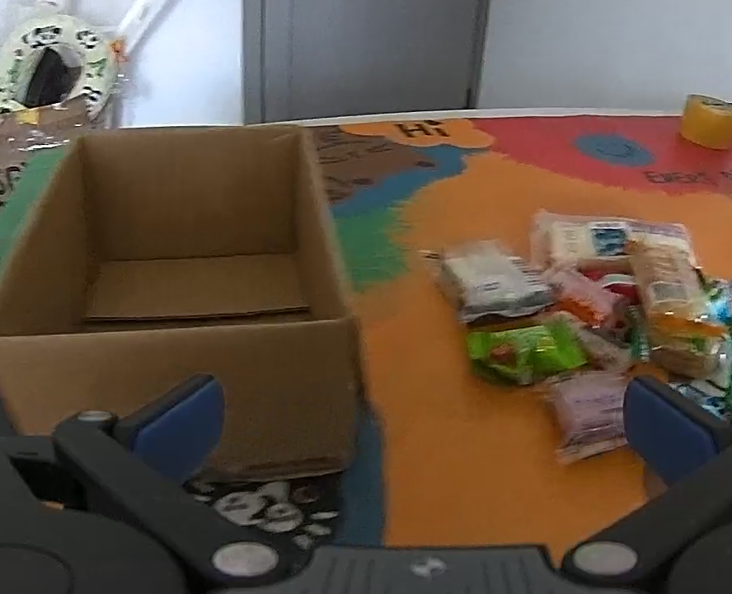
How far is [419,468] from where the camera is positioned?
0.29 m

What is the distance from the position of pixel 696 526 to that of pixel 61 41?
171.9 cm

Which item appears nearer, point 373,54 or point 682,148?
point 682,148

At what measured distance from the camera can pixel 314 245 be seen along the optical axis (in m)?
0.32

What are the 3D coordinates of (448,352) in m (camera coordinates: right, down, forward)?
(0.048, 0.033, 0.363)

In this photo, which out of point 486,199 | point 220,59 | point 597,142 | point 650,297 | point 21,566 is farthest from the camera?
point 220,59

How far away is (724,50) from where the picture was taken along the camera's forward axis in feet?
3.34

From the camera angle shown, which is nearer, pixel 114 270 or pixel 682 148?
pixel 114 270

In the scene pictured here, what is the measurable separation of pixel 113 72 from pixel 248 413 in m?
1.57

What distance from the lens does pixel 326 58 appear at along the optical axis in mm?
1967

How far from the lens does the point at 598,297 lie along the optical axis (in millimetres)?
375

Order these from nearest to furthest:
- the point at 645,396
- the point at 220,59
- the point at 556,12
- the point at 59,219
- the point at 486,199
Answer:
the point at 645,396
the point at 59,219
the point at 486,199
the point at 556,12
the point at 220,59

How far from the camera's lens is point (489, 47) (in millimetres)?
2020

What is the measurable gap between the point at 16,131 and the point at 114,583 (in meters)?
1.78

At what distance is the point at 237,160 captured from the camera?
380mm

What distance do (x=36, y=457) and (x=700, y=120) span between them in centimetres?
77.9

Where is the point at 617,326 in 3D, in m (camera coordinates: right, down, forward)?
(0.165, 0.022, 0.381)

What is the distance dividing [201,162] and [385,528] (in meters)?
0.25

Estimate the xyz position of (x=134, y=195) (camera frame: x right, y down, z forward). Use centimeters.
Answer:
(-15.3, -6.3, 37.9)

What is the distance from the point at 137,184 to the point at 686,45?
47.94 inches

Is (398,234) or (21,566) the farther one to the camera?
(398,234)

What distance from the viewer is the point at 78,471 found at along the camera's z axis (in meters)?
0.08

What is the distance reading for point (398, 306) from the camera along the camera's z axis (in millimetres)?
398
